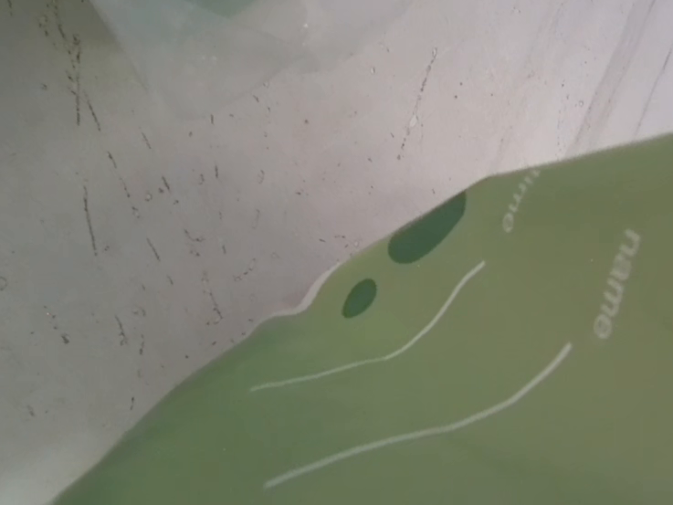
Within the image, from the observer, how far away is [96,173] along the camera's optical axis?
21.9cm

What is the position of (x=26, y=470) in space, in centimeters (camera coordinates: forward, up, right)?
(20.4, -6.2, -8.8)

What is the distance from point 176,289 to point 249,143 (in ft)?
0.184

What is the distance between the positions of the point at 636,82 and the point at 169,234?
30.0 cm

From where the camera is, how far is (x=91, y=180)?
218mm

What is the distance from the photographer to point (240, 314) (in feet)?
0.780

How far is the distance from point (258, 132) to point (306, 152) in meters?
0.019

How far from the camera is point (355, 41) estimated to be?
0.881ft

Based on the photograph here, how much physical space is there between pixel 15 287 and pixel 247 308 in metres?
0.069

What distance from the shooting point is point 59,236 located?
0.213 m

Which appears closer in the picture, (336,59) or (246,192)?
(246,192)

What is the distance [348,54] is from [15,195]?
0.128 m

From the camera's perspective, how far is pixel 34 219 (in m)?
0.210

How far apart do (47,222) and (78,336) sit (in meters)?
0.033

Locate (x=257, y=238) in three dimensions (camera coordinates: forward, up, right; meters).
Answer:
(0.243, 0.004, -0.027)

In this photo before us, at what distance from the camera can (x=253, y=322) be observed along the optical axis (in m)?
0.240

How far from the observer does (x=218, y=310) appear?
0.234m

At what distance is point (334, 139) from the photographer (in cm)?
26.1

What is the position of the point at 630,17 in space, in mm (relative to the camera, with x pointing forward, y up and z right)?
(372, 140, 185)
